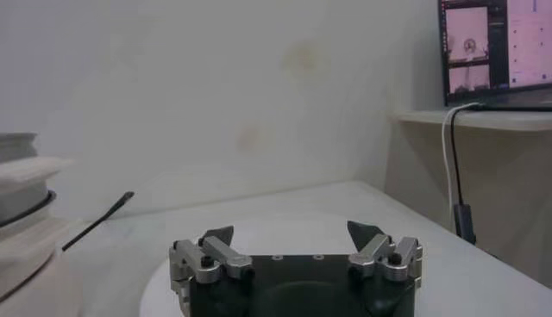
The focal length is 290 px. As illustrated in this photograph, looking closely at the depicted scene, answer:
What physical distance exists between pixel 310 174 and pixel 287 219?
254 mm

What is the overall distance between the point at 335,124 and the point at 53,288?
0.62 meters

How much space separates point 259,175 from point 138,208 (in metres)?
0.30

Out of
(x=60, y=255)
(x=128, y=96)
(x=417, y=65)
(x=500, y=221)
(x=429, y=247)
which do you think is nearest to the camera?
(x=60, y=255)

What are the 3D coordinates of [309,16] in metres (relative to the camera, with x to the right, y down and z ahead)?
(0.073, -0.347, 0.668)

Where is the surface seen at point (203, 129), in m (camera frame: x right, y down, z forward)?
(-0.177, -0.081, 0.671)

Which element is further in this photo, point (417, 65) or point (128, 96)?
point (417, 65)

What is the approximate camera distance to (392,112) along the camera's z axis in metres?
0.75

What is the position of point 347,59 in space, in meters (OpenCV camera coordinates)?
(0.171, -0.258, 0.704)

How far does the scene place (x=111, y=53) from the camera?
60.8cm

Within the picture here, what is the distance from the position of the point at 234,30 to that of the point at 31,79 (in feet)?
1.44

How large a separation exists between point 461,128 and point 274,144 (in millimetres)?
512

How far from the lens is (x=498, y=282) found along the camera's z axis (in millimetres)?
319

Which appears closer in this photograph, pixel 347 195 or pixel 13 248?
pixel 13 248

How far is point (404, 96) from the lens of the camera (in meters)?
0.75

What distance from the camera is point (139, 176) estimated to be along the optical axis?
66.5 centimetres

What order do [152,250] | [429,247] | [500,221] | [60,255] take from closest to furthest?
[60,255] → [429,247] → [152,250] → [500,221]

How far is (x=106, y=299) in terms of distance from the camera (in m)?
0.37

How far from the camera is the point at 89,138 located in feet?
2.07

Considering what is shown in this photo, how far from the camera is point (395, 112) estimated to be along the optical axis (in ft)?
2.48

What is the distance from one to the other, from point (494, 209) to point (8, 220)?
1.05 metres

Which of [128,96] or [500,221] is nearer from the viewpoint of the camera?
[128,96]

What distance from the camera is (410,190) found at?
0.80m
